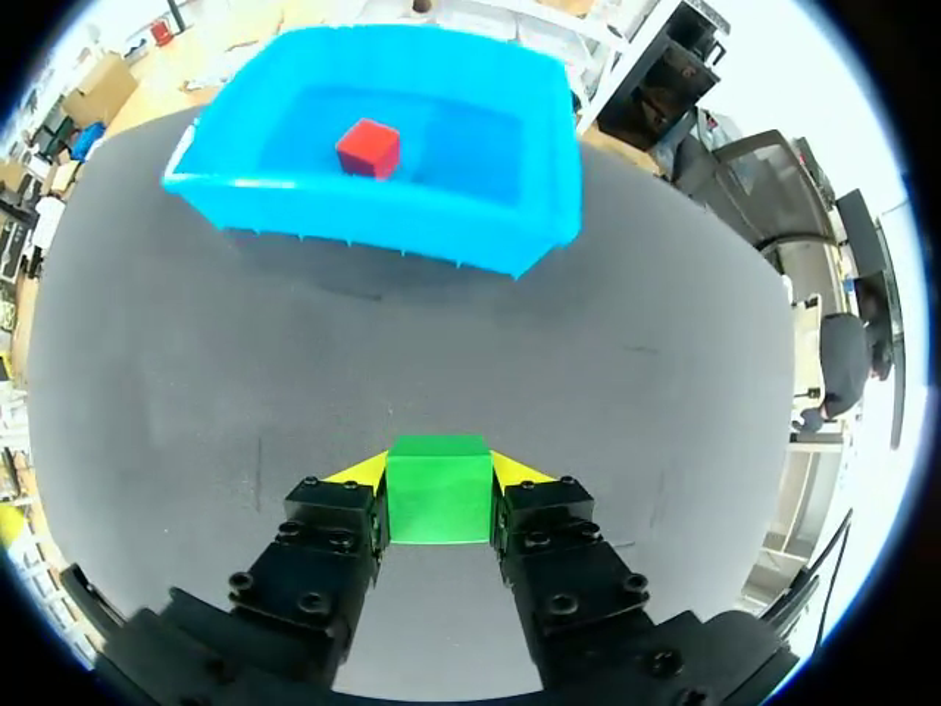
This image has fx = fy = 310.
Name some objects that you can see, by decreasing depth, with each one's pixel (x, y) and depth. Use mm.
blue plastic bin: [488, 175]; 193 mm
red cube: [371, 147]; 153 mm

